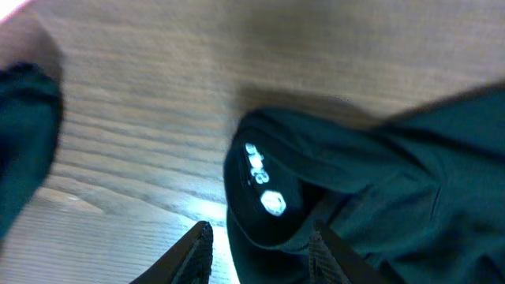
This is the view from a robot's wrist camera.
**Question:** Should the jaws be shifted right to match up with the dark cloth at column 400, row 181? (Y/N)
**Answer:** Y

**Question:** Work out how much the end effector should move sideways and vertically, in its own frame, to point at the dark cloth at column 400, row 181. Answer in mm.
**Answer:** 104 millimeters right / 33 millimeters down

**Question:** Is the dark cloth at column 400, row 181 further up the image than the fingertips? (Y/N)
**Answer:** Y

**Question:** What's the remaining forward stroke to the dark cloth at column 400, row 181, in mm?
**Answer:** 80 millimeters

